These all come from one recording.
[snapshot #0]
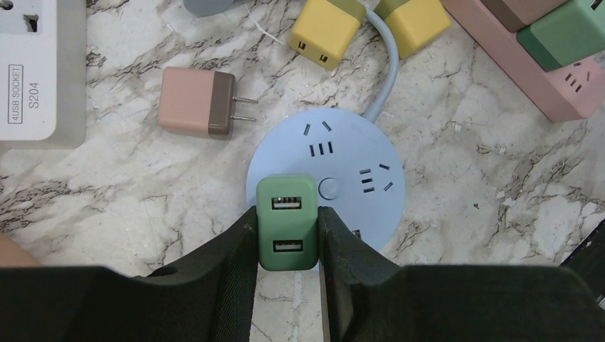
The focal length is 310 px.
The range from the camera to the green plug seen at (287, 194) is 13 cm.
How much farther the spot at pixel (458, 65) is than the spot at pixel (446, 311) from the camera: 22 cm.
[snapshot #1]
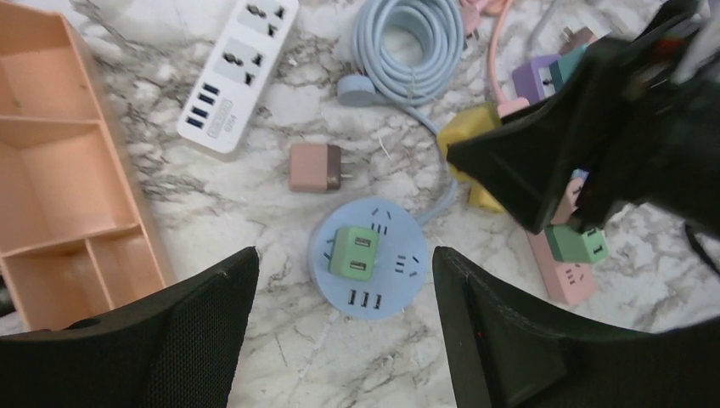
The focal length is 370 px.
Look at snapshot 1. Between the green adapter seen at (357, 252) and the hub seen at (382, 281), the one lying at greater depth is the hub.
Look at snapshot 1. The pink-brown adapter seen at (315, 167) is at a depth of 32 cm.
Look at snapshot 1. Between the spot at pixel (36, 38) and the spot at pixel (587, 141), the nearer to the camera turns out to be the spot at pixel (587, 141).
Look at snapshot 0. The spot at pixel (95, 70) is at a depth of 21 cm.
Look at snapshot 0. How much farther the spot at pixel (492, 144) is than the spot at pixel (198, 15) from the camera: 4 cm.
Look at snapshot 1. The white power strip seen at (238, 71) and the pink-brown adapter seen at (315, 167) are 10 cm apart.
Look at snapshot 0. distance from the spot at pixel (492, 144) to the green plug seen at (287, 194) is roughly 21 cm
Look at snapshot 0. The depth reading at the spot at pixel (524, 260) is 26 cm.
